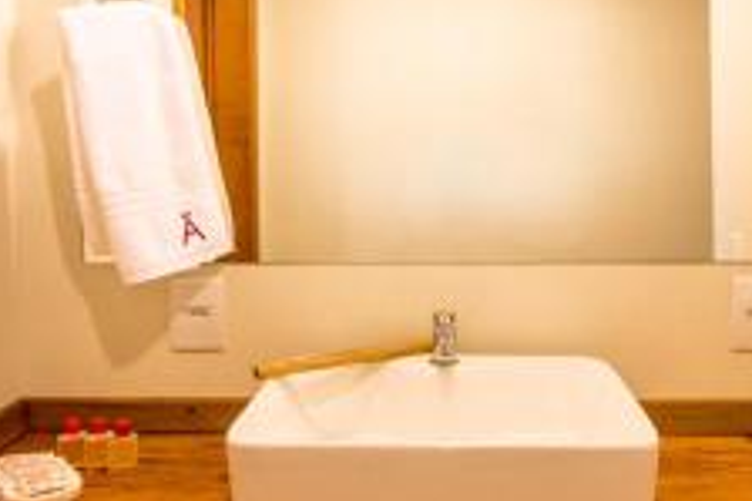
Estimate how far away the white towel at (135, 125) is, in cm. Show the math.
Edge pixels: (119, 1), (160, 280)
True span ~ 35.8 cm
Span in the image = sqrt((160 - 119)**2 + (280 - 1)**2) = 282 px
Focal length ~ 820 px
Distance from the camera = focal length * true span / span in the image = 820 * 35.8 / 282 = 104.1 cm
